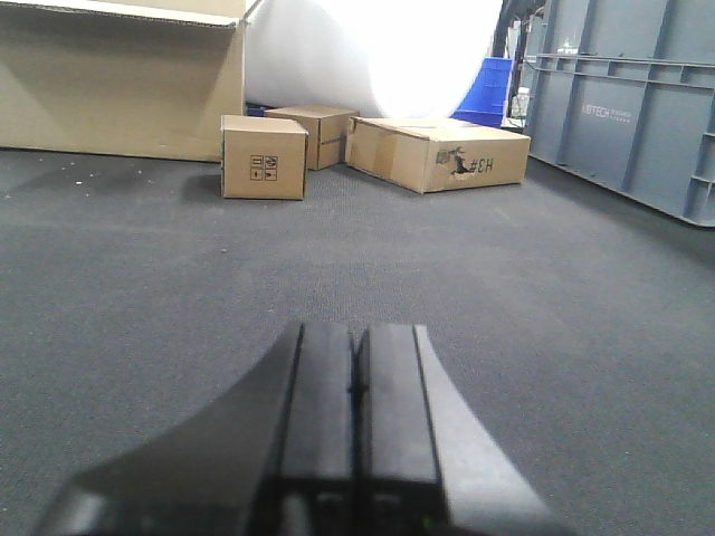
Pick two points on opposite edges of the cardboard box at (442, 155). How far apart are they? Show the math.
True span: about 31.6 cm
Edge pixels: (346, 155), (526, 155)
Apparent span = 526 - 346 = 180 px
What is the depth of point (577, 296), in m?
0.54
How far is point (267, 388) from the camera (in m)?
0.09
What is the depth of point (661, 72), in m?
0.85
